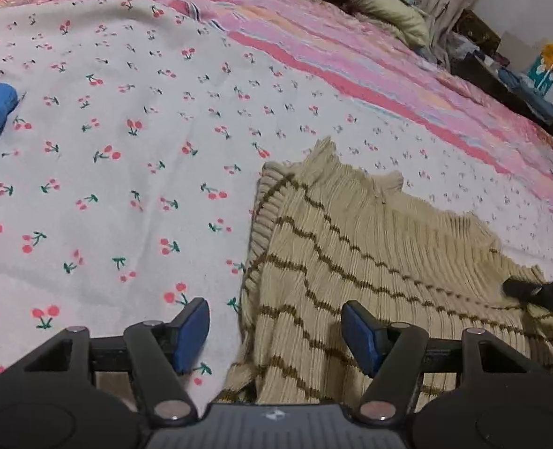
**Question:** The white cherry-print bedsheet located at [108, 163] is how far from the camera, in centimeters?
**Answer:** 19.6 centimeters

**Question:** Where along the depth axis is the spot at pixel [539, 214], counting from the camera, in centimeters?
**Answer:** 49.4 centimeters

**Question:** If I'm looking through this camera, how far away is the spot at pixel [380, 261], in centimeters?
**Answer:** 22.0 centimeters

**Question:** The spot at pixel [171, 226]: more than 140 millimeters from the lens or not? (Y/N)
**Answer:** Y

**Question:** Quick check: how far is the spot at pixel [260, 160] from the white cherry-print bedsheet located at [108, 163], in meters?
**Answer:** 0.122 meters

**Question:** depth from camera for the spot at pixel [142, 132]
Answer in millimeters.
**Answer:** 232 millimeters

